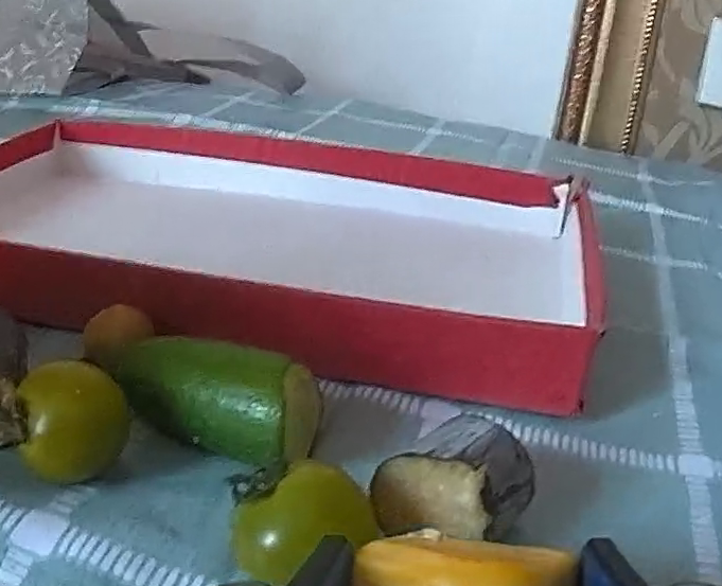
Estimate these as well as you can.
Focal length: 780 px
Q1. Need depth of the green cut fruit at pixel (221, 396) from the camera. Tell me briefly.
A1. About 8.9 inches from the camera.

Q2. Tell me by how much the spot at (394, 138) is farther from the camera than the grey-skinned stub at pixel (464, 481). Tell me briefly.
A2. Close to 17.1 inches.

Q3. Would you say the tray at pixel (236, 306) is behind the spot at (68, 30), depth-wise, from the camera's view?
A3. No

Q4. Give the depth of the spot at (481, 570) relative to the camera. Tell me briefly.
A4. I'd say 4.6 inches.

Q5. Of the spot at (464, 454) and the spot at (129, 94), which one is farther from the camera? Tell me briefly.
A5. The spot at (129, 94) is farther.

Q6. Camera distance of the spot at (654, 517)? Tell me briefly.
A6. I'd estimate 8.9 inches.

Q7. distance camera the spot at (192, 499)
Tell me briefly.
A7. It's 8.6 inches away.

